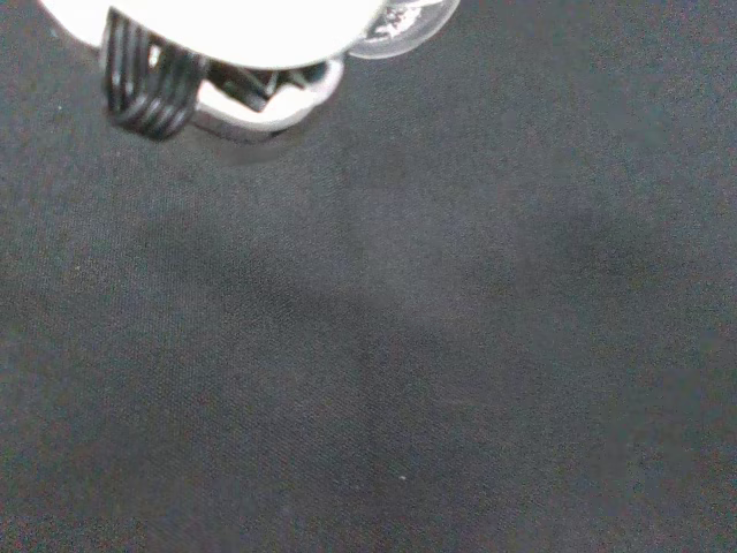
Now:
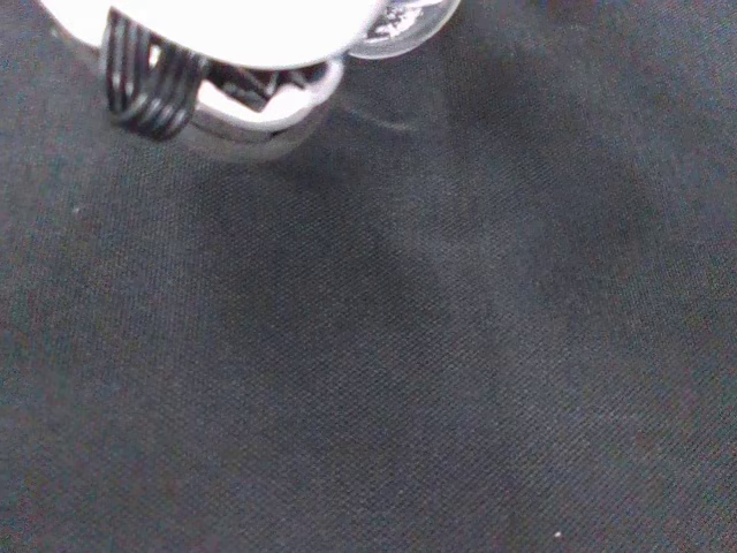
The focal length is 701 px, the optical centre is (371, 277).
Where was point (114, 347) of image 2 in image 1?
[105, 360]
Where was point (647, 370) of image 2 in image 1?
[474, 369]
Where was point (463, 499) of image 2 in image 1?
[341, 457]
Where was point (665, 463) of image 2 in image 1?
[479, 431]
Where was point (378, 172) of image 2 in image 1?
[292, 228]
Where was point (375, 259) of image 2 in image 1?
[289, 294]
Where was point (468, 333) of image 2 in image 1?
[351, 345]
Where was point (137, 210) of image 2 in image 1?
[118, 261]
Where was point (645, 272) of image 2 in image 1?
[479, 299]
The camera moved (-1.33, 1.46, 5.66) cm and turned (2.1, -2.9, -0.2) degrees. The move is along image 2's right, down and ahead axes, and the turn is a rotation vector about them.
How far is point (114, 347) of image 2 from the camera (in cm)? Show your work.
Match in image 1: (105, 360)
Lens distortion: small
Without the rotation = (105, 360) rotated by (-2.1, 2.9, 0.2) degrees = (143, 384)
Shift in y = 384 - 347 = 37 px
Pixels from centre = 384 - 277 = 107 px
Depth = (focal length * move down - pixels from centre * move ahead) / shift = (701 * 1.46 - 107 * 5.66) / 37 = (1023.46 - 605.62) / 37 = 417.84 / 37 = 11.3 cm
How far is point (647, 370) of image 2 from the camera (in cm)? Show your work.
Match in image 1: (474, 369)
Lens distortion: small
Without the rotation = (474, 369) rotated by (-2.1, 2.9, 0.2) degrees = (511, 397)
Shift in x = 511 - 647 = -136 px
Pixels from centre = 511 - 371 = 140 px
Depth = (focal length * move right - pixels from centre * move ahead) / shift = (701 * (-1.33) - 140 * 5.66) / (-136) = (-932.33 - 792.4) / (-136) = -1724.73 / (-136) = 12.7 cm
